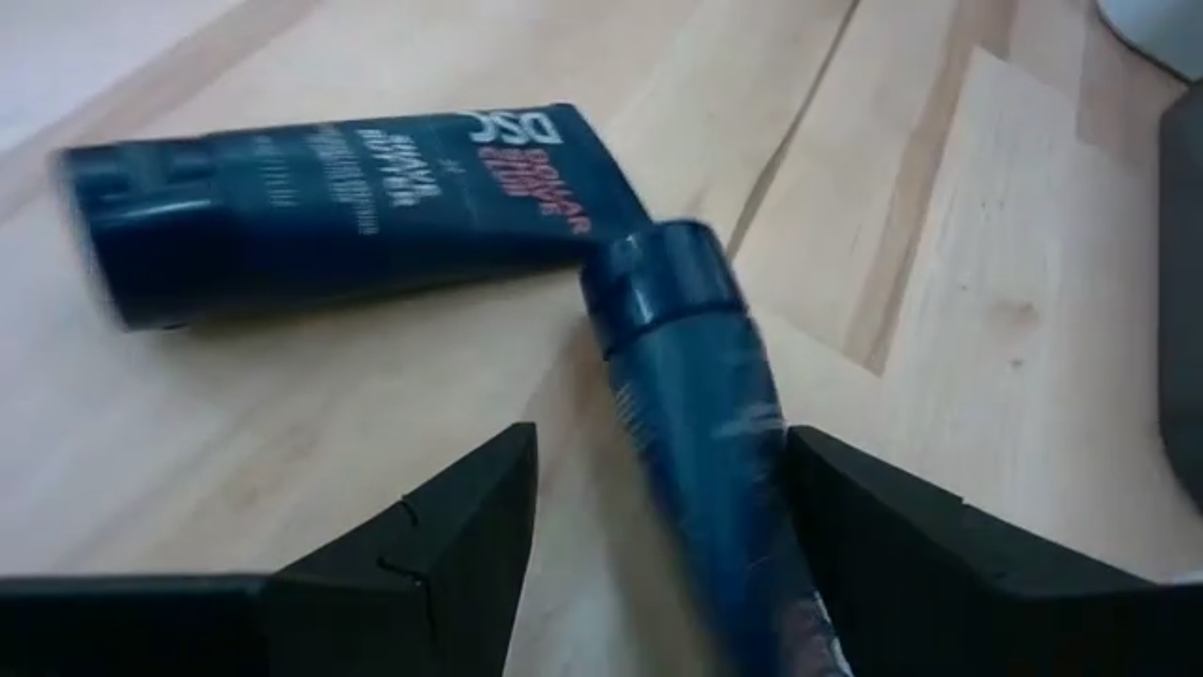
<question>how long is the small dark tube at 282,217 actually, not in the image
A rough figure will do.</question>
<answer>Roughly 0.10 metres</answer>
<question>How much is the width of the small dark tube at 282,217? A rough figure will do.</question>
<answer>Roughly 0.03 metres</answer>
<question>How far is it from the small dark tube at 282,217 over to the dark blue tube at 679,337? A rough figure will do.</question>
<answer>Roughly 0.07 metres</answer>
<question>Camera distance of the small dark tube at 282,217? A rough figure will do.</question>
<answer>Roughly 0.09 metres</answer>
